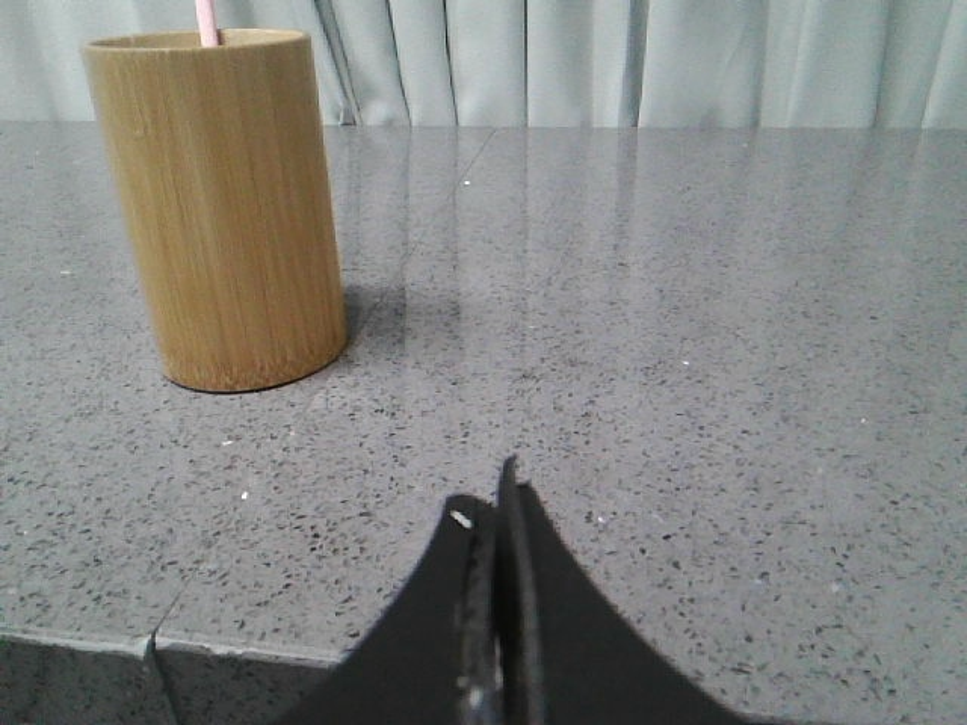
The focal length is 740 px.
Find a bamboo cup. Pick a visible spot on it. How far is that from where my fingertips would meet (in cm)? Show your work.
Where the fingertips would meet: at (497, 549), depth ≈ 11.7 cm
Bamboo cup: at (213, 129), depth ≈ 25.7 cm
Ahead = object depth - fingertip depth = 25.7 - 11.7 = 14.0 cm
Right of the fingertips ≈ -9.4 cm
Down from the fingertips ≈ -10.6 cm
Total distance = √(ahead² + right² + down²) = √(14.0² + (-9.4)² + (-10.6)²) = 19.9 cm
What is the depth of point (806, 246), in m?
0.432
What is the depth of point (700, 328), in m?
0.343
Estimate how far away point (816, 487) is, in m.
0.241
